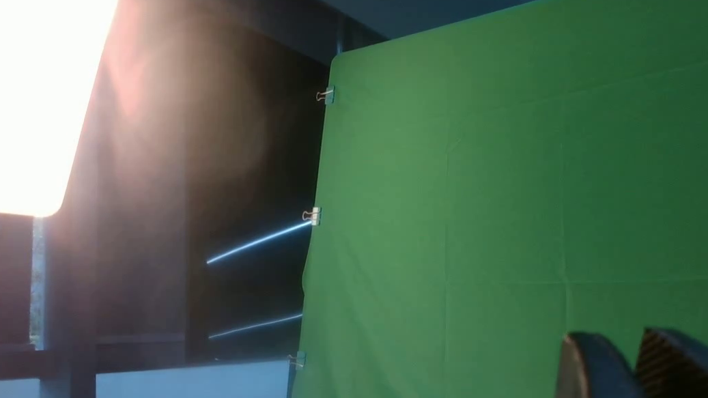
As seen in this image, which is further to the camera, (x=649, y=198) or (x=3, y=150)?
(x=3, y=150)

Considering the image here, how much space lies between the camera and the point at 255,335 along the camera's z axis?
125.4 centimetres

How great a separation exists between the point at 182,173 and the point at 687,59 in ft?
2.950

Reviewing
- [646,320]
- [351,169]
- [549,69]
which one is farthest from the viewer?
[351,169]

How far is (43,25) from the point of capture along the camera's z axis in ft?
3.027

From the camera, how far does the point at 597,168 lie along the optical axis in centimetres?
79.2

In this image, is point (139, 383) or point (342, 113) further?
point (139, 383)

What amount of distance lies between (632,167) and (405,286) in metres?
0.381

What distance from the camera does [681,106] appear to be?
0.736m

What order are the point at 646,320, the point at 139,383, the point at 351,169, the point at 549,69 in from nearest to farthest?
the point at 646,320
the point at 549,69
the point at 351,169
the point at 139,383

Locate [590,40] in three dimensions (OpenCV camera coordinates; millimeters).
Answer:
(325, -218, 839)

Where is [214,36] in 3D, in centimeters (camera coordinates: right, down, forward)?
(-28.3, -33.2, 130.4)

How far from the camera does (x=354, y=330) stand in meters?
1.019

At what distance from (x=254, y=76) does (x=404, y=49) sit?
404mm

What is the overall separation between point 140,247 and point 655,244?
35.05 inches

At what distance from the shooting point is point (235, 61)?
1.326 meters

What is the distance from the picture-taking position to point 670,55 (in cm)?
76.0

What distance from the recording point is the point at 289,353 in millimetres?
1209

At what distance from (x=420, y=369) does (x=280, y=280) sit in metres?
0.437

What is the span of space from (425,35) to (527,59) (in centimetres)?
20.8

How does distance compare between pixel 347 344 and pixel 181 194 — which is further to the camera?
pixel 181 194

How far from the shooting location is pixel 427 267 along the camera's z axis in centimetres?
94.4

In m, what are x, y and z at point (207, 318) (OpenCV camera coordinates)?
(-0.286, 0.235, 1.233)
